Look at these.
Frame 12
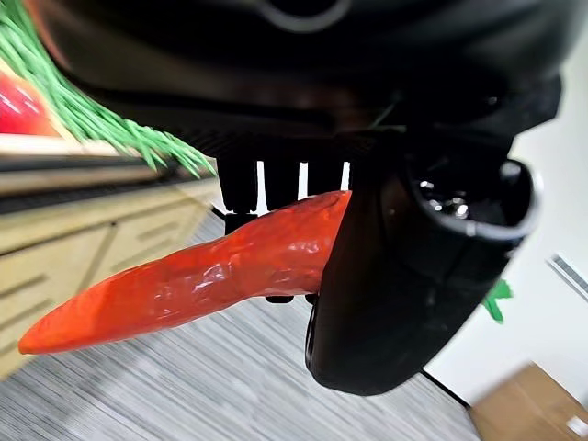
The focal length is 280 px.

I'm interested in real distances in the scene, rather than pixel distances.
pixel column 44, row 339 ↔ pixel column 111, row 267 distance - 753 millimetres
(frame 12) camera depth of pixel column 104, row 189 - 417 millimetres
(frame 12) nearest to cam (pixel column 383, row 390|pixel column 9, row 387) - Pixel column 383, row 390
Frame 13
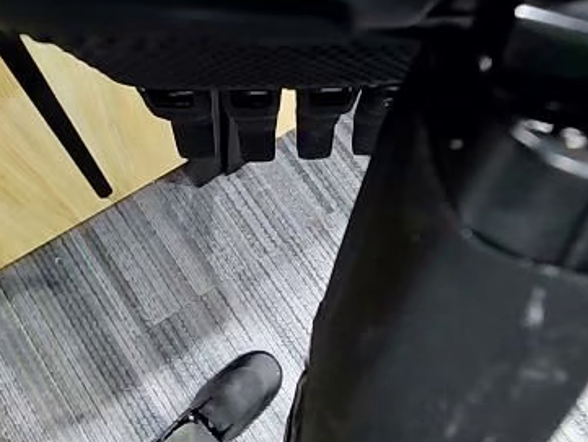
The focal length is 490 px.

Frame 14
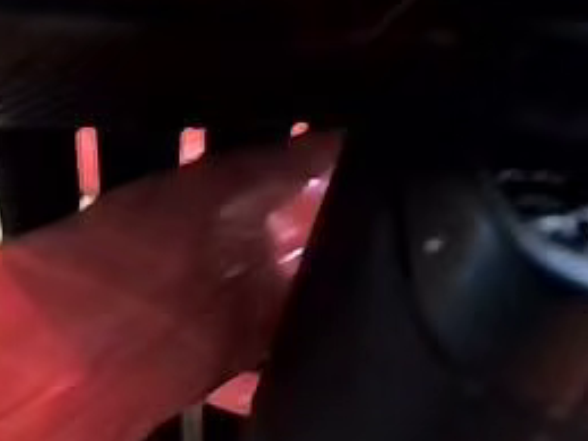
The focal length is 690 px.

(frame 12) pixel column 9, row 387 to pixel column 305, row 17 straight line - 1030 millimetres
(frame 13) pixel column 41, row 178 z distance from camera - 449 millimetres
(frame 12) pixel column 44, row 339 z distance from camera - 110 millimetres
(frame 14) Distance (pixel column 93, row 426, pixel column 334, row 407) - 30 millimetres
